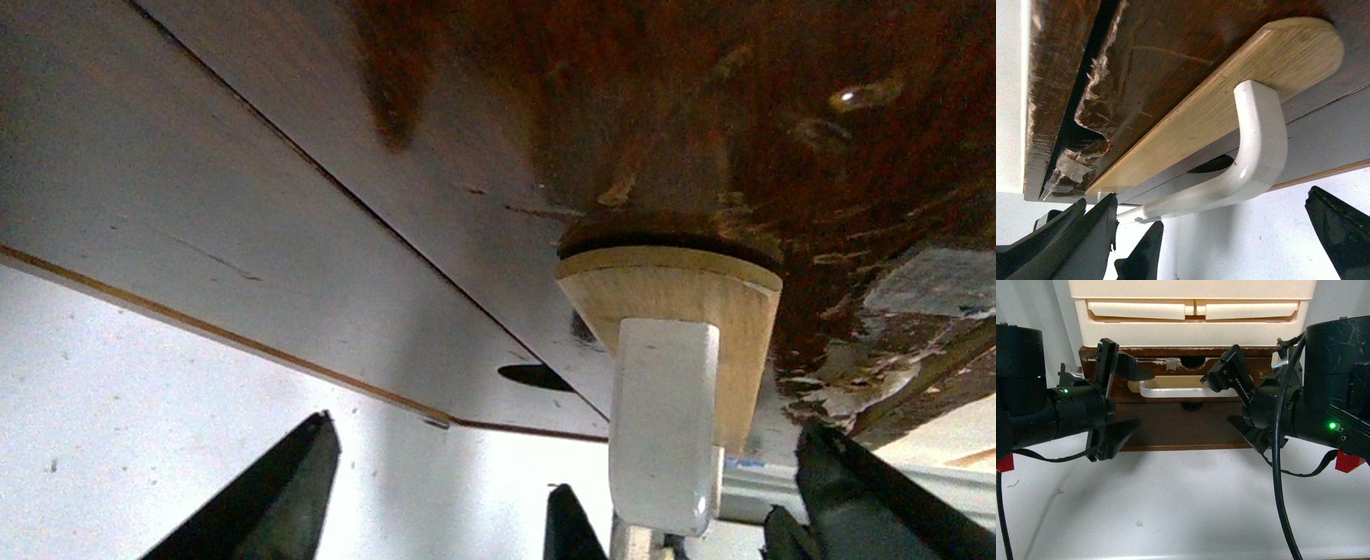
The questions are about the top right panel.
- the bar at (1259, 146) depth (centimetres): 5.8
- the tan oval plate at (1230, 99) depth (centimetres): 7.0
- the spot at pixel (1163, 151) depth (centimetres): 10.7
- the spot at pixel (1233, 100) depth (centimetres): 7.1
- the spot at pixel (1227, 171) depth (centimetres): 6.7
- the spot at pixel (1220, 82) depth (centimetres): 6.4
